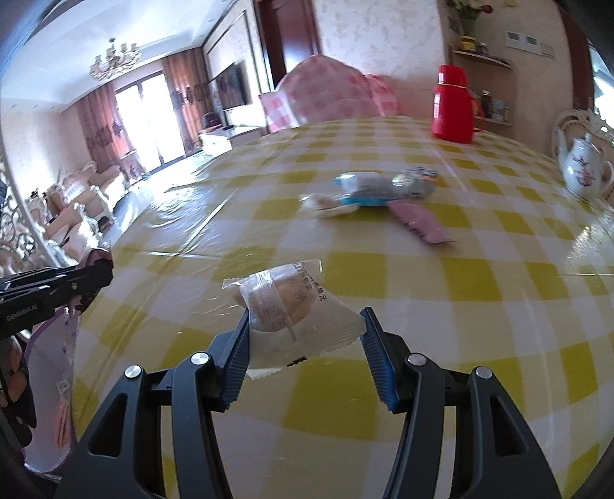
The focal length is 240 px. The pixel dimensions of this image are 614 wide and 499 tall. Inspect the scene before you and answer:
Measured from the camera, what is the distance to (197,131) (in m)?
4.174

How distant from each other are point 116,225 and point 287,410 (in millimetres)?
3633

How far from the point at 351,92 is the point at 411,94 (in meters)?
0.357

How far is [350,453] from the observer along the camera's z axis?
10.0 cm

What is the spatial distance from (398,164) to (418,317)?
0.335 metres

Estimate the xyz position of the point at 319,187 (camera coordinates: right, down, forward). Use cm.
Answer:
(1.6, -10.5, 35.7)

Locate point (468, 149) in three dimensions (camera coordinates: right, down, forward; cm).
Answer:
(42.1, -28.2, 47.4)

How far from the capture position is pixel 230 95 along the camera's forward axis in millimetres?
3029

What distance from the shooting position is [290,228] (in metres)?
0.280

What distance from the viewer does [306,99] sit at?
41.74 inches

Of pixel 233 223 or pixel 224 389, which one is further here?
pixel 233 223

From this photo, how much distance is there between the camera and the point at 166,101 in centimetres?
341.2

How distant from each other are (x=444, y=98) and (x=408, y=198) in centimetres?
49.7

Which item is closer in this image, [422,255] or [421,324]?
[421,324]

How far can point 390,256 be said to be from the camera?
0.728 ft

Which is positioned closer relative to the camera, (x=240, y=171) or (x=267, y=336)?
(x=267, y=336)

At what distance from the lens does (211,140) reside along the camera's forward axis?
133.51 inches
